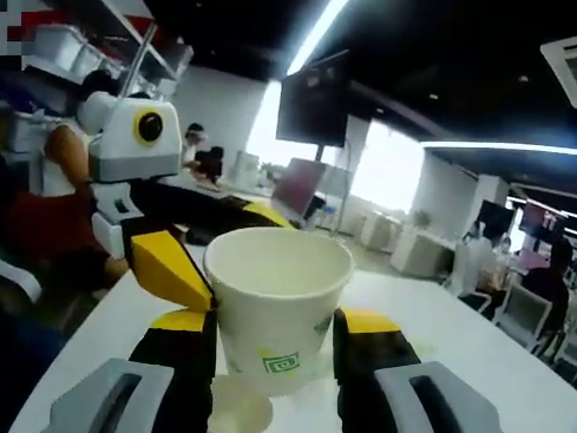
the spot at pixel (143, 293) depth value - 393 millimetres
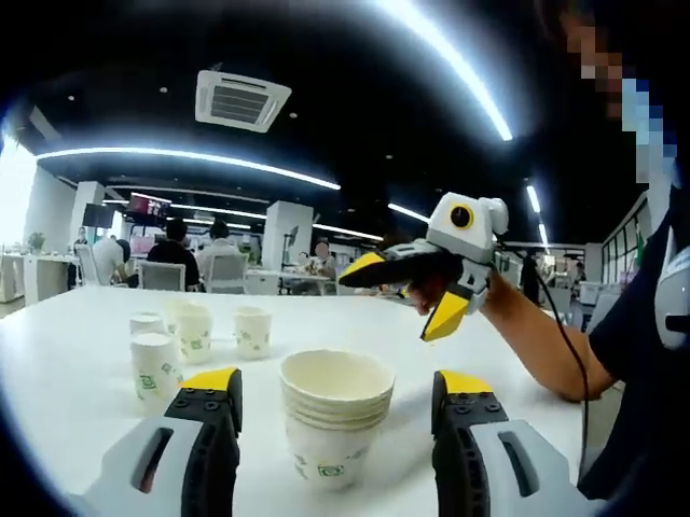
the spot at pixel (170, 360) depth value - 164 millimetres
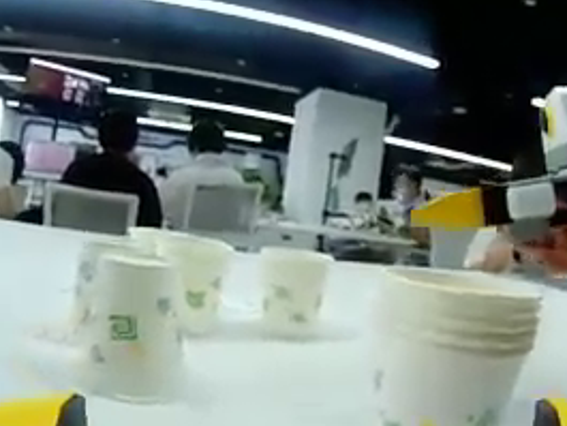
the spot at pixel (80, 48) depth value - 5165 millimetres
